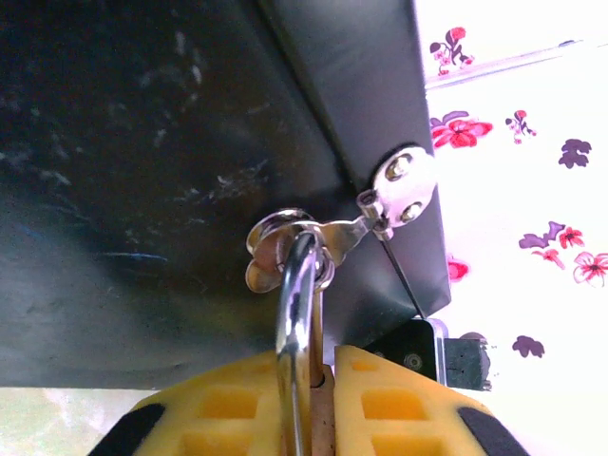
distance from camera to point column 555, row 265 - 588 mm.
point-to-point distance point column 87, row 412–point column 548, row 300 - 632 mm.
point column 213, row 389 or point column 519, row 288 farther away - Point column 519, row 288.
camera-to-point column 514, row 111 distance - 685 mm.
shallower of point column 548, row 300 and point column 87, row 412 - Point column 87, row 412.
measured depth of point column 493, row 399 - 563 mm.
